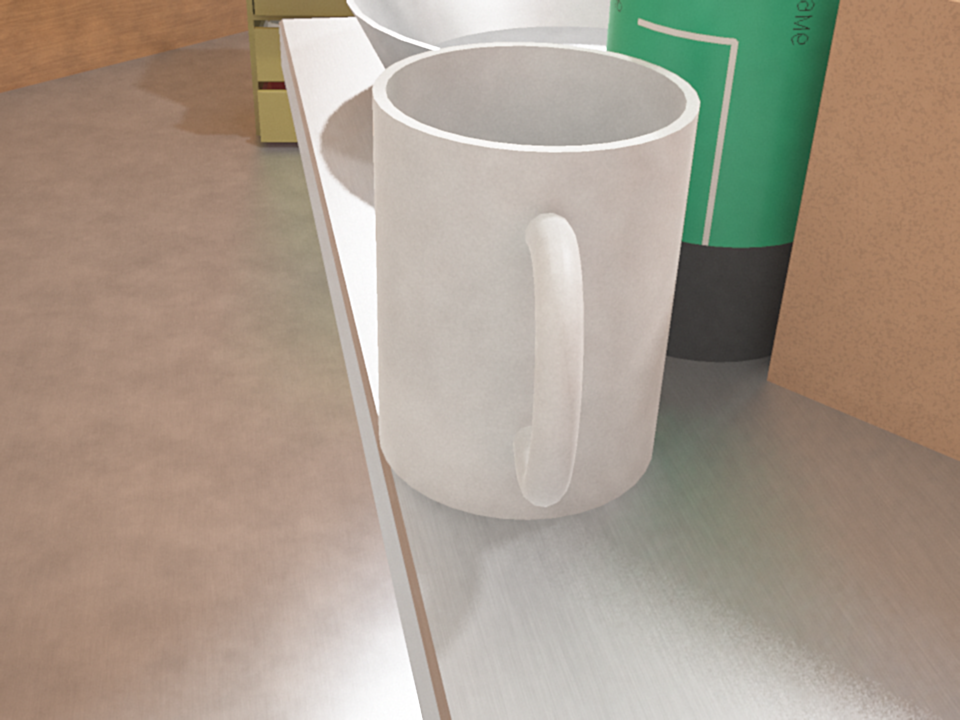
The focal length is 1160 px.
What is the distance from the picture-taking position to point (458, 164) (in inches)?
9.74

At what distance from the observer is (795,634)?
262 mm

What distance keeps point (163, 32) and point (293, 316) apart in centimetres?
134.0

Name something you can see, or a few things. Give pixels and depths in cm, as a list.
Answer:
- mug (483, 275): 25.9 cm

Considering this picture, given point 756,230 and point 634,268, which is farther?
point 756,230

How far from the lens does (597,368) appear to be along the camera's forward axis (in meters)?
0.274

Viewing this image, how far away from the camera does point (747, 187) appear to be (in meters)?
0.330

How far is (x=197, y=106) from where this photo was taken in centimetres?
245.4

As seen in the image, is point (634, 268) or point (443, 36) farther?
point (443, 36)

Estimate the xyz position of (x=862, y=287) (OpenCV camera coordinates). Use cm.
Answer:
(10.6, -2.0, 32.0)

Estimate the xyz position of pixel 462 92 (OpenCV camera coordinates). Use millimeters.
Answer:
(-5, -71, 306)

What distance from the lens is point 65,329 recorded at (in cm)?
166.1

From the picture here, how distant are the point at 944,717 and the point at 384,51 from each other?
0.374 meters

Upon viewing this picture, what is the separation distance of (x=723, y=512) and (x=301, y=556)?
3.341 feet

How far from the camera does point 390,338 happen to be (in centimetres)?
28.9

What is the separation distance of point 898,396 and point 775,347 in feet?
0.127

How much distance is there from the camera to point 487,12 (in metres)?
0.646

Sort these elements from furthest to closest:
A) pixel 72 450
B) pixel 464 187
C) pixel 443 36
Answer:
pixel 72 450
pixel 443 36
pixel 464 187
